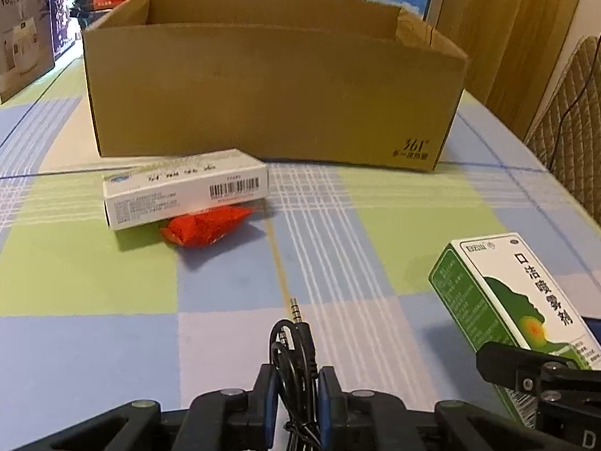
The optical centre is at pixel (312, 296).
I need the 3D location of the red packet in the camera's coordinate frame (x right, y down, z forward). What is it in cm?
(-6.4, -3.2, 26.5)
